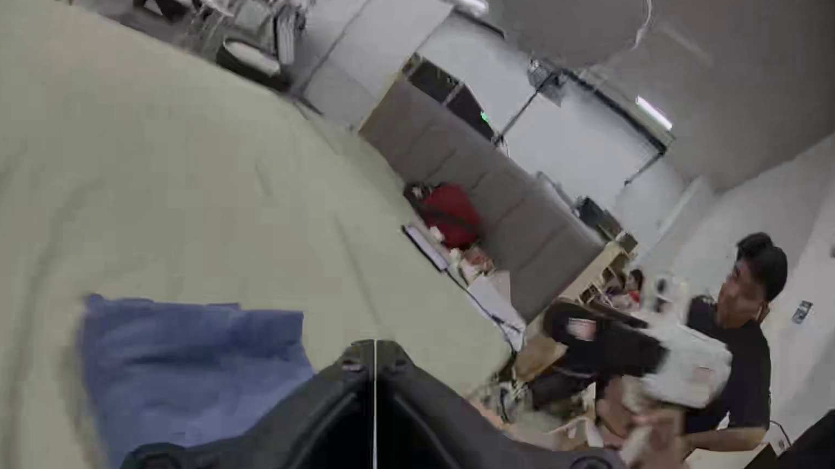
1. how long the red bag located at (448, 208) in real life
Give it in millimeters.
235mm.
2. Estimate depth: the red bag located at (448, 208). Give it in millimeters.
1024mm.
3. Tell me the distance between the grey headboard located at (532, 234) and the red bag located at (448, 208). Give it in millimeters.
299mm.
